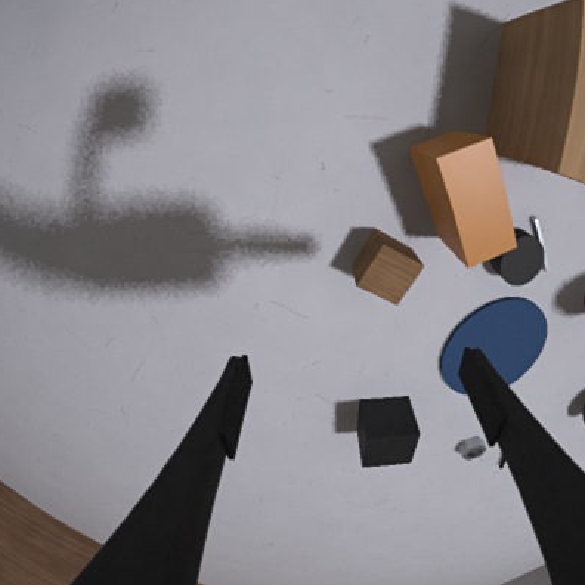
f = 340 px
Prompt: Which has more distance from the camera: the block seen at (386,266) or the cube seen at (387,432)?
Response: the cube

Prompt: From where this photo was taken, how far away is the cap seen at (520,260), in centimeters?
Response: 19.7 cm

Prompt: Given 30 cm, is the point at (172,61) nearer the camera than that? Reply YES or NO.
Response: YES

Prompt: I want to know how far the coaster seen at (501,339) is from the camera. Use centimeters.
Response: 24.5 cm

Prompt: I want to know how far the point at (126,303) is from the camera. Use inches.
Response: 9.8 in

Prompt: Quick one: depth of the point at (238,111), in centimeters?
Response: 18.0 cm

